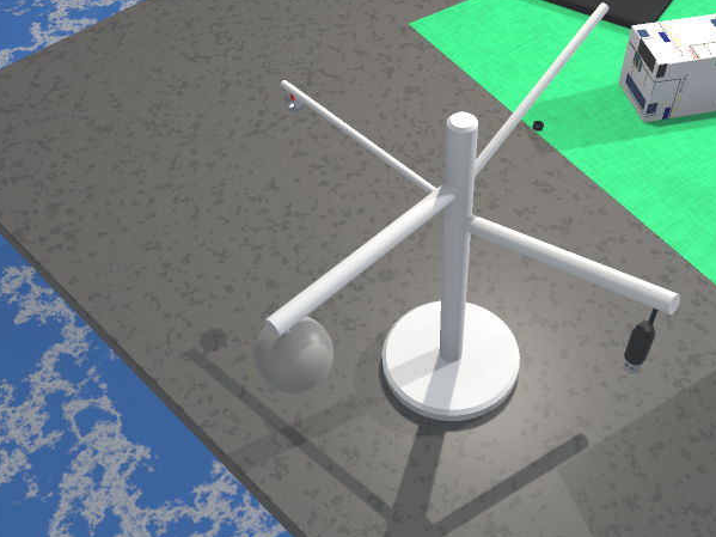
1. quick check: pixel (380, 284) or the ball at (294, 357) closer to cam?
the ball at (294, 357)
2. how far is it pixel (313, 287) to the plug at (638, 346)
17.4 centimetres
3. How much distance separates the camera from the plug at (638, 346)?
41.9 centimetres
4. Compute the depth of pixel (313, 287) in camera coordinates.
42.0 centimetres
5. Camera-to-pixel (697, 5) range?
90.7 centimetres
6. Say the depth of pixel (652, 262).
67.0 centimetres
